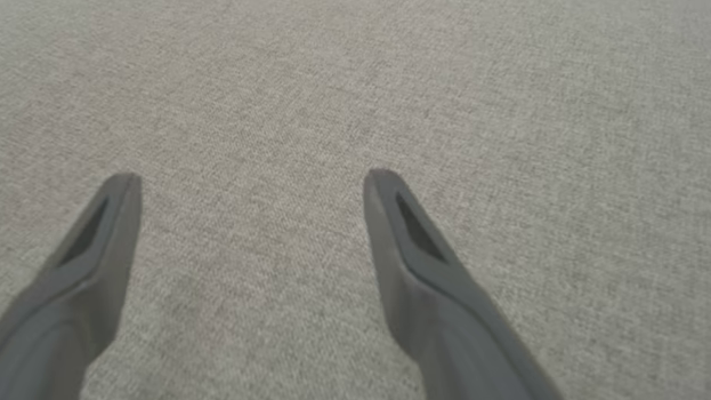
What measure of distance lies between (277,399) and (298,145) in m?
0.080

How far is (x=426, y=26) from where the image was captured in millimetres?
234

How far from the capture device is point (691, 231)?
14.9cm

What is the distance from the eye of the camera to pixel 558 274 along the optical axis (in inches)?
5.45

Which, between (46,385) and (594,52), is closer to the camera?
(46,385)

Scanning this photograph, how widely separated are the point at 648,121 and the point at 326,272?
0.114 meters

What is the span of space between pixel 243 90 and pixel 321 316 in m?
0.097

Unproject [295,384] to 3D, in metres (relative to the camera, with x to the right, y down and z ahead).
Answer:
(-0.013, 0.038, 0.117)

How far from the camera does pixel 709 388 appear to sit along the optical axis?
12.0 cm

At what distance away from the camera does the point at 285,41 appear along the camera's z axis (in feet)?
0.728

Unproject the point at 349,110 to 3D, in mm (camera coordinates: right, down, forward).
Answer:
(-2, -30, 185)

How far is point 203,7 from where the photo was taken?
24.6 cm

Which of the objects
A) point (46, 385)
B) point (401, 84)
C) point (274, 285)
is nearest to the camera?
point (46, 385)

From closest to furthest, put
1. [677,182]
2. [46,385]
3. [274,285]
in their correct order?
[46,385]
[274,285]
[677,182]

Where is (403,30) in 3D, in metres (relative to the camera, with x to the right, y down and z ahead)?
(0.019, -0.069, 0.230)

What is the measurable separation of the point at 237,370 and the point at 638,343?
84 mm

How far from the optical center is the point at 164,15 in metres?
0.240

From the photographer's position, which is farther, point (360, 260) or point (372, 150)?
point (372, 150)

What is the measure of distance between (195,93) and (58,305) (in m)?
0.129

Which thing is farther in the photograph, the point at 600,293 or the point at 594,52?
the point at 594,52

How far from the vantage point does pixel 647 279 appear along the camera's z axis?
138mm

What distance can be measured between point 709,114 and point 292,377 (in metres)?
0.153

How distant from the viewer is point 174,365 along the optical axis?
0.392ft
